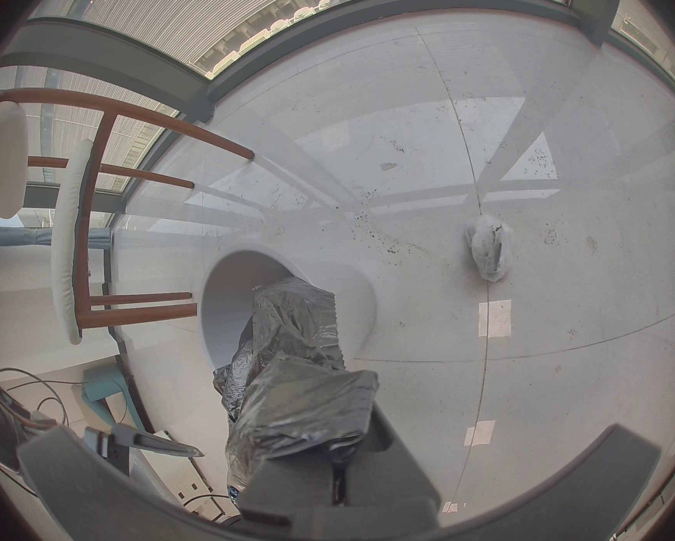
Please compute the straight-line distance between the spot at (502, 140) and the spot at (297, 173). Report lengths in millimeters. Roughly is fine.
454 millimeters.
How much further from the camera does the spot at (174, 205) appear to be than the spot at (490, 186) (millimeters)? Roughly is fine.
422 millimeters.
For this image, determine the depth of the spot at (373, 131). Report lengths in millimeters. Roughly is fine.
376 millimeters.
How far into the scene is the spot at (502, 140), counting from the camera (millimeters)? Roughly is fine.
274 millimeters.
